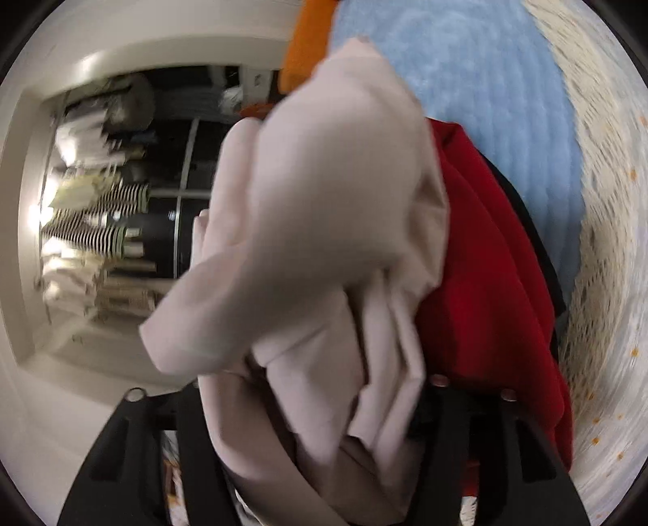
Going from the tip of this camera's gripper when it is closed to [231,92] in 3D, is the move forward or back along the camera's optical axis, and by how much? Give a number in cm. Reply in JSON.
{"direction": "forward", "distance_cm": 118.5}

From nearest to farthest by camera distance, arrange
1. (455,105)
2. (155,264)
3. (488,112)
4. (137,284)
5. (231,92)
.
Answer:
1. (488,112)
2. (455,105)
3. (231,92)
4. (137,284)
5. (155,264)

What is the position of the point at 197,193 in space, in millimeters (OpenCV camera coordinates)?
(-1238, -745, 2147)

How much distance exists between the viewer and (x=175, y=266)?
2.23m

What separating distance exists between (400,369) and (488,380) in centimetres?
3.8

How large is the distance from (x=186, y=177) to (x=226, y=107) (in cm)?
78.5

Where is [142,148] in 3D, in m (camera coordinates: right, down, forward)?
(-1.563, -1.046, 1.535)

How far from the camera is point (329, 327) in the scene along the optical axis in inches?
2.29

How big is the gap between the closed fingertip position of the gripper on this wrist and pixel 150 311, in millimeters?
2132

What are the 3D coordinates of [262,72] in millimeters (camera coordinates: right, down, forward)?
(-340, -1100, 1036)

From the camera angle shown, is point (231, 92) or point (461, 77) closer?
point (461, 77)

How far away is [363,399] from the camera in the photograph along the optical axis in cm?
6.3

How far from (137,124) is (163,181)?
71.9cm

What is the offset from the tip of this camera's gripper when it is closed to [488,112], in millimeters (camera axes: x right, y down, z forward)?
(124, -156, 0)

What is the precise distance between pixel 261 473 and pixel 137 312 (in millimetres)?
2236

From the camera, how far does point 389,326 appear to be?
0.06 m

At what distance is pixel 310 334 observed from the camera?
5.7 centimetres

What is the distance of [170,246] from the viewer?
7.104ft

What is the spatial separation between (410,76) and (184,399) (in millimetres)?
343

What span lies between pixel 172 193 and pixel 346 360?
262.2 centimetres

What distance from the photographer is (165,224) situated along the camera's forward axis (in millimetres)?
2107

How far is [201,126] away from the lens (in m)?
2.00

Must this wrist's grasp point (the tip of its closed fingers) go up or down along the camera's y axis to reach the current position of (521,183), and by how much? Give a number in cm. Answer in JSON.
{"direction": "up", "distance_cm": 9.2}

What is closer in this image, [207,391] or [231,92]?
[207,391]

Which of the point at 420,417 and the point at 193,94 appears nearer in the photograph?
the point at 420,417

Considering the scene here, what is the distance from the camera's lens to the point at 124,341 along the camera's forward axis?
1.36 meters

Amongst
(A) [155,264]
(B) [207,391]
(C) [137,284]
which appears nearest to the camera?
(B) [207,391]
